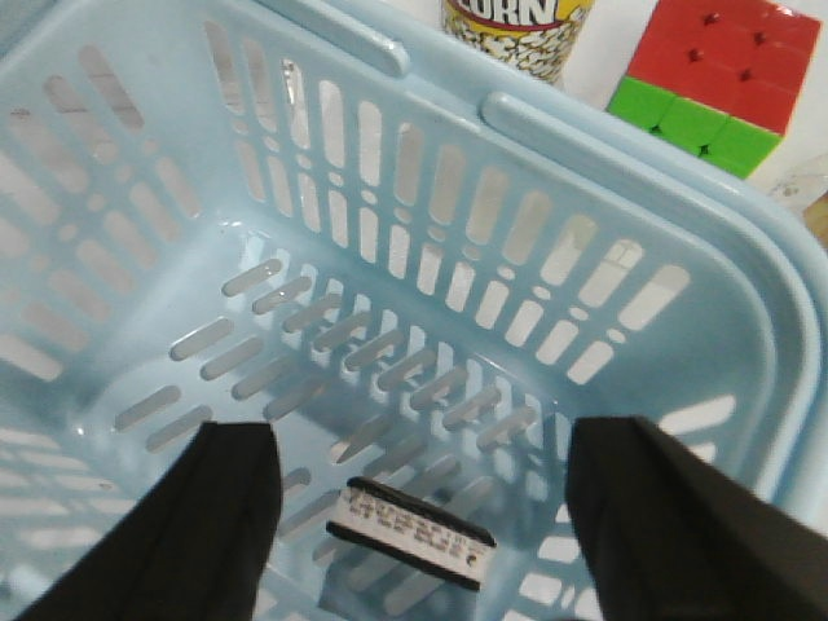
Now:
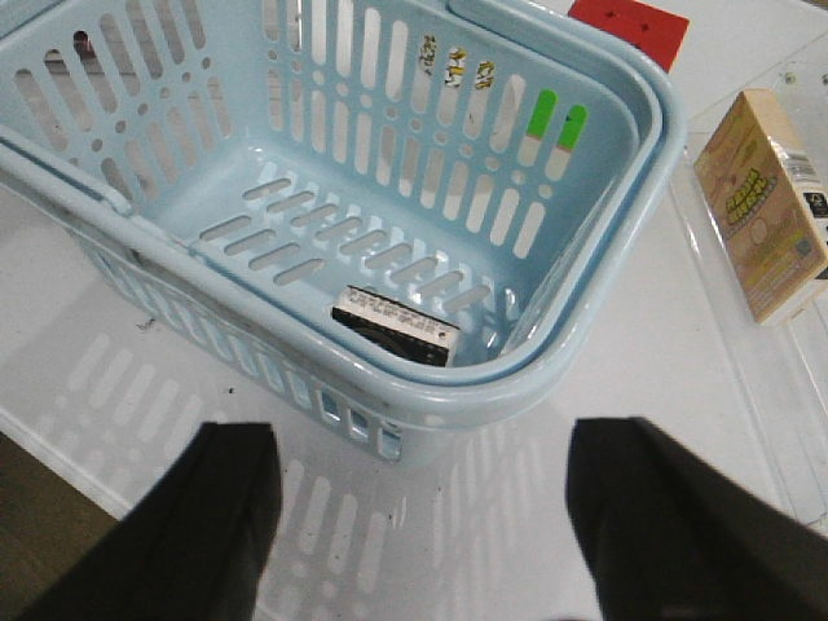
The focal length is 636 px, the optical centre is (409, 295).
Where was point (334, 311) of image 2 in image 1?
[331, 523]
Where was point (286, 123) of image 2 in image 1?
[270, 195]
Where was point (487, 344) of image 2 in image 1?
[532, 497]
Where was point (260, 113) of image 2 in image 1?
[236, 182]
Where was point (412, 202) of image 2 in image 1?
[434, 300]
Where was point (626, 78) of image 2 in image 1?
[762, 254]
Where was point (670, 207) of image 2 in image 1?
hidden
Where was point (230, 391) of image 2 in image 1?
hidden
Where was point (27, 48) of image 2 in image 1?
out of view
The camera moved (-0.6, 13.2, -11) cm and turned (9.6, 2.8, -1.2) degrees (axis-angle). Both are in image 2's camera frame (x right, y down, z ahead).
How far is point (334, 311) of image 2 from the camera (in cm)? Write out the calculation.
Match in image 1: (331, 523)
Lens distortion: small
With the camera's turn undone = (331, 523) rotated by (-9.6, -2.8, 1.2) degrees = (285, 652)
Shift in y = 652 - 311 = 341 px
Pixels from centre = 652 - 295 = 357 px
Depth = (focal length · move down - pixels from centre · move ahead) / shift = (636 · 13.2 - 357 · (-11)) / 341 = (8395.2 - (-3927)) / 341 = 12322.2 / 341 = 36.1 cm
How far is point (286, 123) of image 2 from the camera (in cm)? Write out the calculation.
Match in image 1: (270, 195)
Lens distortion: small
With the camera's turn undone = (270, 195) rotated by (-9.6, -2.8, 1.2) degrees = (240, 299)
Shift in y = 299 - 123 = 176 px
Pixels from centre = 299 - 295 = 4 px
Depth = (focal length · move down - pixels from centre · move ahead) / shift = (636 · 13.2 - 4 · (-11)) / 176 = (8395.2 - (-44)) / 176 = 8439.2 / 176 = 48.0 cm
